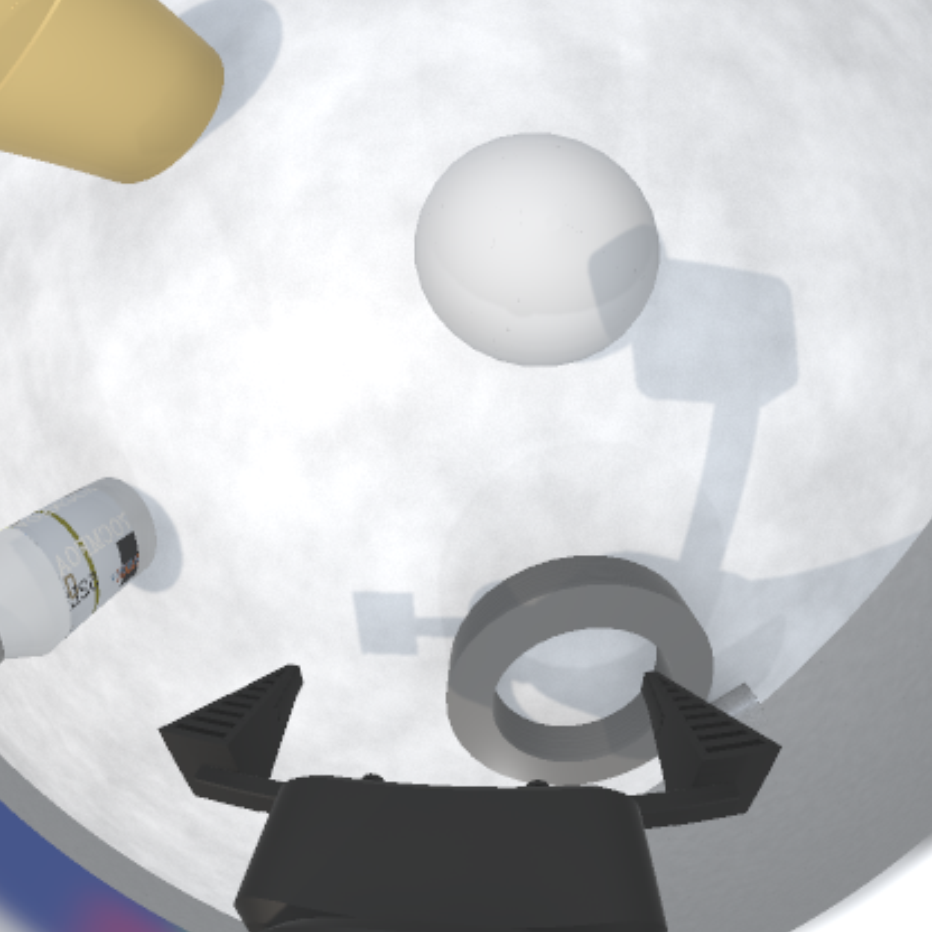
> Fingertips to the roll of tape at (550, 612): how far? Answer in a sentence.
It's 1.7 in.
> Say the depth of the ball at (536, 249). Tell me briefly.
Looks like 3.6 in.
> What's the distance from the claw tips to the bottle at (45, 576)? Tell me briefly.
roughly 6.0 in
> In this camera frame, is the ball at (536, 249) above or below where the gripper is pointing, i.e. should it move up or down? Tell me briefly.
Up, in its own frame.
